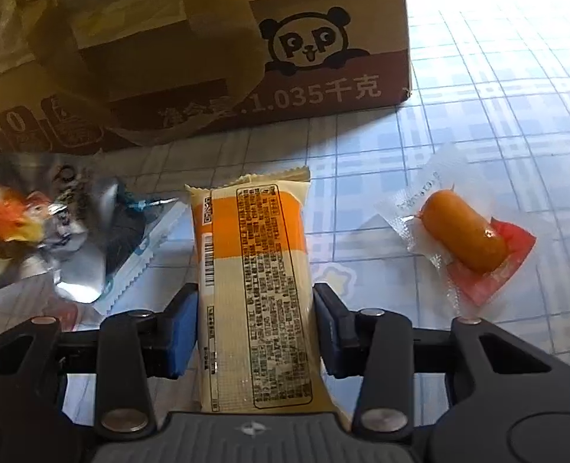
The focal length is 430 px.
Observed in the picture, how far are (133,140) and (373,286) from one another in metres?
0.18

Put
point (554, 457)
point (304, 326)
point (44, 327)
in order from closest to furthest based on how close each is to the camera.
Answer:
point (554, 457) → point (44, 327) → point (304, 326)

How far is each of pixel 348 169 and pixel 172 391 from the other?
135mm

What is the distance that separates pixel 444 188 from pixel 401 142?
0.128ft

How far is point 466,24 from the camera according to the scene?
0.947ft

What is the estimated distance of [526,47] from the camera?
0.25 meters

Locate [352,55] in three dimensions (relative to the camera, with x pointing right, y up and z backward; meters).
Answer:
(0.037, 0.091, -0.218)

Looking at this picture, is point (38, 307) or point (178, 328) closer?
point (178, 328)

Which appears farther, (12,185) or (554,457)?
(12,185)

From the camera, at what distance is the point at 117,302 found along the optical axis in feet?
0.66

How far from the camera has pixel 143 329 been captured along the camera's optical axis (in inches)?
3.66

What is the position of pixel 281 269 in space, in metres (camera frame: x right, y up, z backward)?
(-0.001, -0.012, -0.139)

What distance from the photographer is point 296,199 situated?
161 mm

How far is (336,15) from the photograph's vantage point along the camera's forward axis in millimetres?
200

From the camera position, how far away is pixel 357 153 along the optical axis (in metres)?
0.23

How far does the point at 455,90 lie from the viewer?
0.24 meters

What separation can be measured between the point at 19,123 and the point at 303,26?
0.20m

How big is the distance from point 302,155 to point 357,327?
0.15m

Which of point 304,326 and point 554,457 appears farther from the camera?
point 304,326

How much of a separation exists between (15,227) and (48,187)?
0.081 feet

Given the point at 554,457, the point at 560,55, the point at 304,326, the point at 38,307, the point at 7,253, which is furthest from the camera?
the point at 560,55

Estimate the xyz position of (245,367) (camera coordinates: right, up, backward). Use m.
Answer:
(-0.010, -0.038, -0.118)

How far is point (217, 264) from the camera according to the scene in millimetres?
141
